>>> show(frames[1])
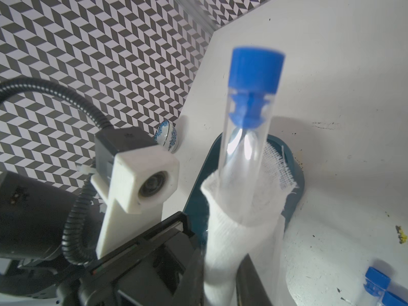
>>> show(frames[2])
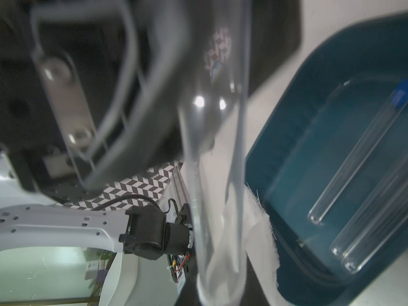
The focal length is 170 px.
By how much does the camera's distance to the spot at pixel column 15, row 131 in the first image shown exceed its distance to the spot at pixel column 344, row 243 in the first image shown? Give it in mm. 285 mm
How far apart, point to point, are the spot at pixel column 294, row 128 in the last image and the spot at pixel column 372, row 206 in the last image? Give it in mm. 110 mm
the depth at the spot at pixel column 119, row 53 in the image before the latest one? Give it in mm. 546 mm
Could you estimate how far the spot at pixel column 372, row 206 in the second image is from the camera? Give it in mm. 156 mm
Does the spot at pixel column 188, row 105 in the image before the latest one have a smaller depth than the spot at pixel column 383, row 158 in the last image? No
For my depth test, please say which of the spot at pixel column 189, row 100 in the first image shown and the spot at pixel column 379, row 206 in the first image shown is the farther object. The spot at pixel column 189, row 100 in the first image shown
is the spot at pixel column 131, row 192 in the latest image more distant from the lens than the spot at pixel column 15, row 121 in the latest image Yes
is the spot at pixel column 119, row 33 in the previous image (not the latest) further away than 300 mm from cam Yes
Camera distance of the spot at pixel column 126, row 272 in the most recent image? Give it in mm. 570 mm
